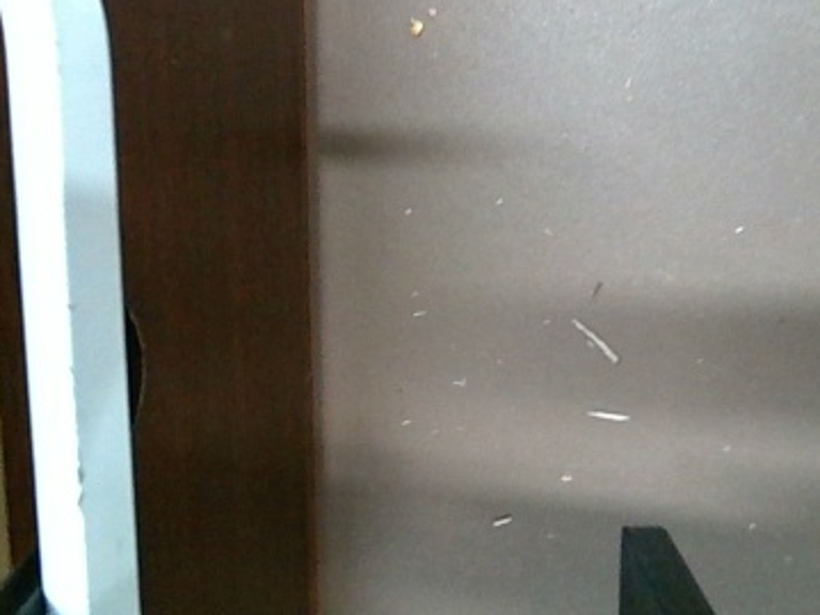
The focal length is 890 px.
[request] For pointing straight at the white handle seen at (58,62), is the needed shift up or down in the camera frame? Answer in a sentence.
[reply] That's a move up.
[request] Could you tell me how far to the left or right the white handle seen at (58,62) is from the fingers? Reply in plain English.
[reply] 37 mm to the left to line up with the white handle seen at (58,62).
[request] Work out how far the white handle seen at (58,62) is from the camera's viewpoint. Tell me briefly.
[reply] Roughly 117 mm.
